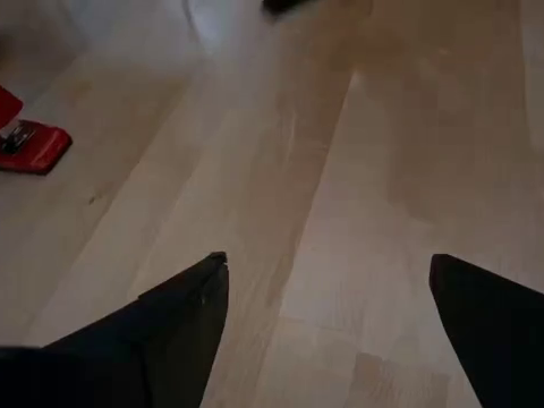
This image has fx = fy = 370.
The z-distance from the camera to the spot at pixel <88, 59> is 35.7 cm.
In terms of distance to the camera, between the spot at pixel <104, 35> and the spot at pixel <192, 375> the larger belongs to the spot at pixel <104, 35>.
By my estimate, the spot at pixel <418, 53> is 30.1 cm from the camera.
The spot at pixel <457, 185> lies at roughly 22.3 cm from the camera.
The estimated depth of the spot at pixel <115, 238> from the camera is 23.5 cm.
